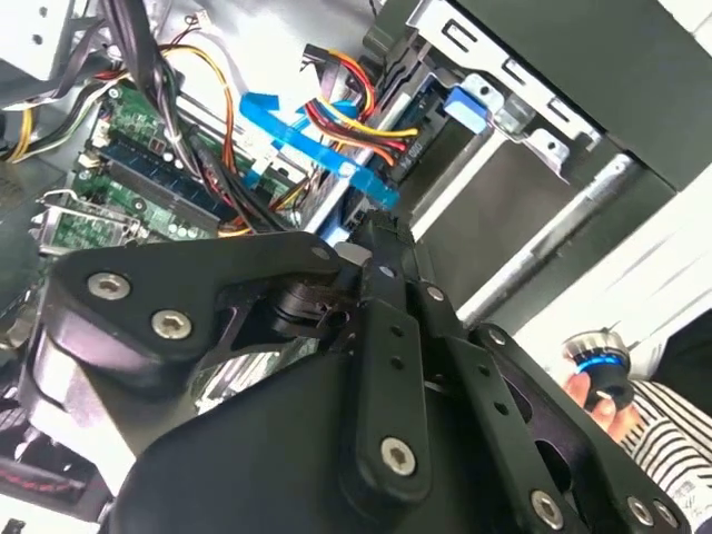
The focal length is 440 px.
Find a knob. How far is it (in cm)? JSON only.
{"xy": [600, 373], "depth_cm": 40.6}
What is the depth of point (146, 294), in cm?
7.3
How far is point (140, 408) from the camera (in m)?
0.067
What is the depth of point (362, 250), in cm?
13.2
